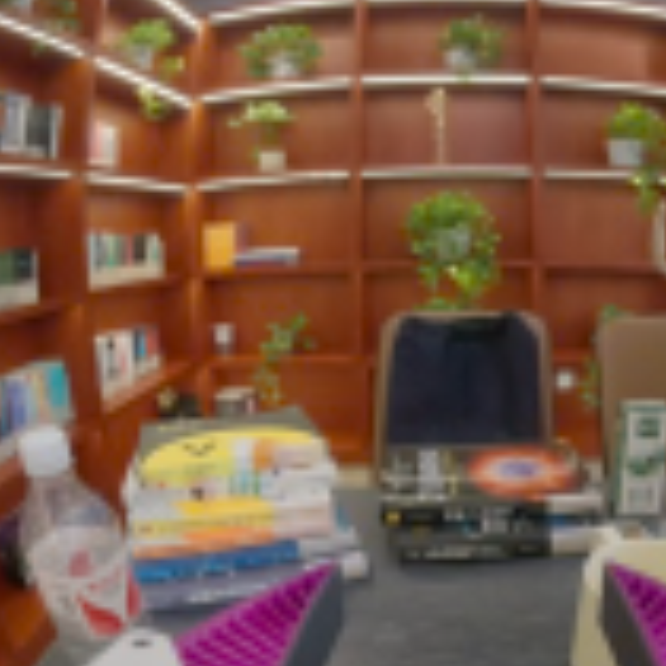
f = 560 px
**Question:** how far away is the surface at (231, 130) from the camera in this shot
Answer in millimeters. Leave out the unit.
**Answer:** 2682

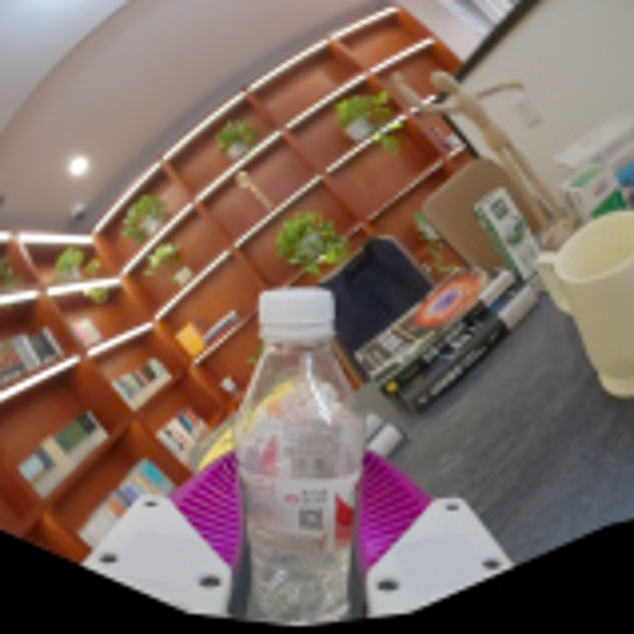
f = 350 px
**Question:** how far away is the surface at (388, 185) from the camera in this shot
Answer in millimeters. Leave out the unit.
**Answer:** 2395

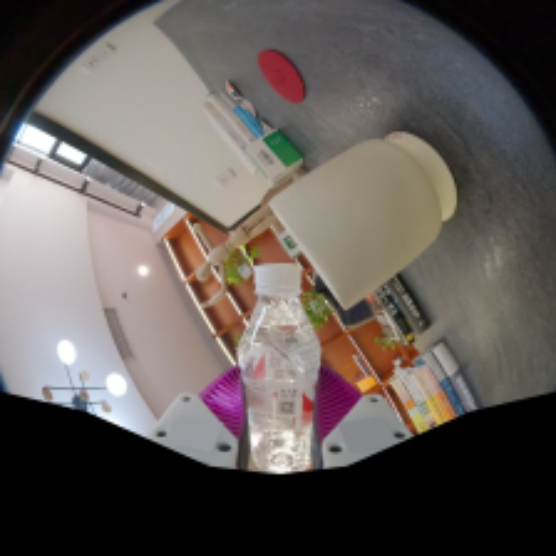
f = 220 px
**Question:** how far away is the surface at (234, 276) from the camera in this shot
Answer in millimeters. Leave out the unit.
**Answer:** 2402

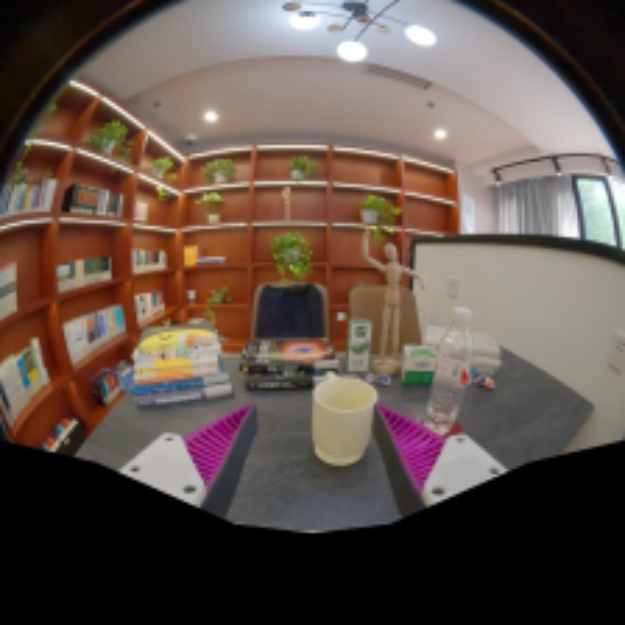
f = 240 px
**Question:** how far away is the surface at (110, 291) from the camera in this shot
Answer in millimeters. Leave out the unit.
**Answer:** 1444

